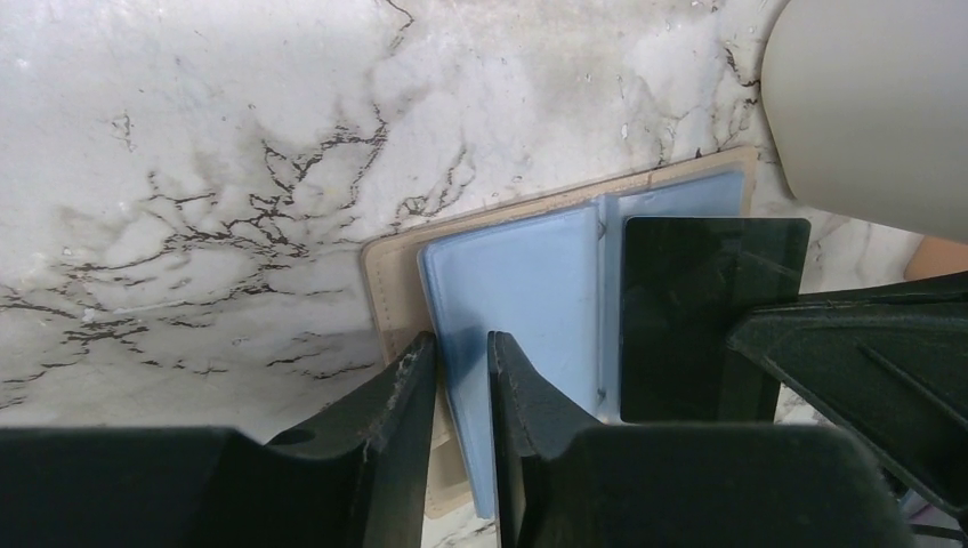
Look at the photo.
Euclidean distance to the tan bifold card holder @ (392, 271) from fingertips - 3.0 cm
